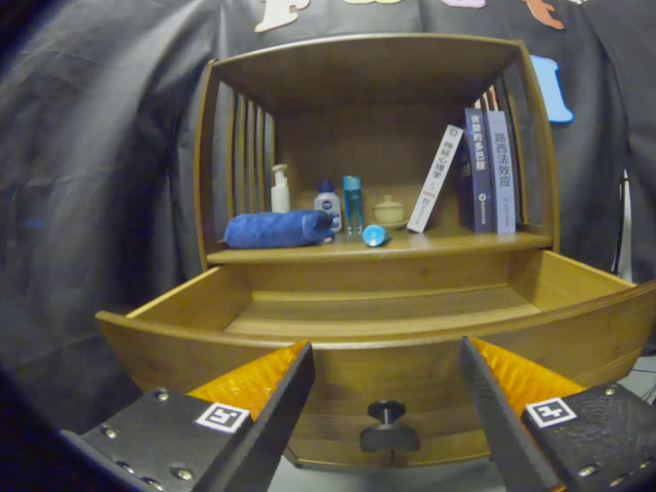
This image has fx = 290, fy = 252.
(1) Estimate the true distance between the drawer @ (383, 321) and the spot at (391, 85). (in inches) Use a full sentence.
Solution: The distance of the drawer @ (383, 321) from the spot at (391, 85) is about 21.3 in.
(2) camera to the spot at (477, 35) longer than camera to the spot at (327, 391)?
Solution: Yep
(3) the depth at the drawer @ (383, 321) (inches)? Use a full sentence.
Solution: The depth at the drawer @ (383, 321) is 16.3 in.
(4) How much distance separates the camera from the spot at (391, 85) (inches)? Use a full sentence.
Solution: Along the camera's viewing axis, the spot at (391, 85) is 20.5 in out.
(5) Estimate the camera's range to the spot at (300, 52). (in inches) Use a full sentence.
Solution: The z-distance from the camera to the spot at (300, 52) is 14.8 in.
